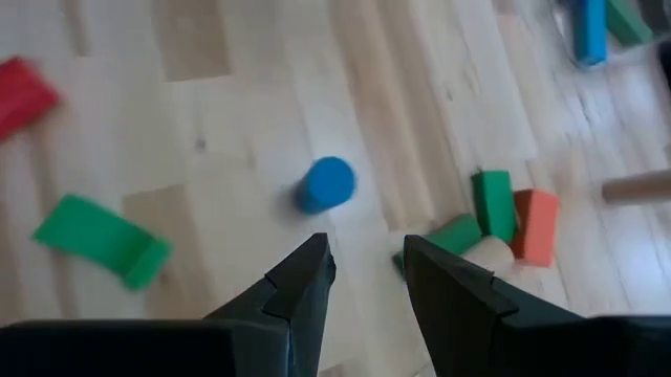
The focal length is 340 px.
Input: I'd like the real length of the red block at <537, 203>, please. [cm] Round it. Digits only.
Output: 6
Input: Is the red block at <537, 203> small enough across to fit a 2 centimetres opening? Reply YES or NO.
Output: NO.
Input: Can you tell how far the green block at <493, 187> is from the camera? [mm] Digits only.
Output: 288
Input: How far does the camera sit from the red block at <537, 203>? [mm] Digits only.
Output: 281
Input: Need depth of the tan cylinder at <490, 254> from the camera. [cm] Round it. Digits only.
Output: 26
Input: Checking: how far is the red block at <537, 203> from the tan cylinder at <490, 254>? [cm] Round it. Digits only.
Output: 6
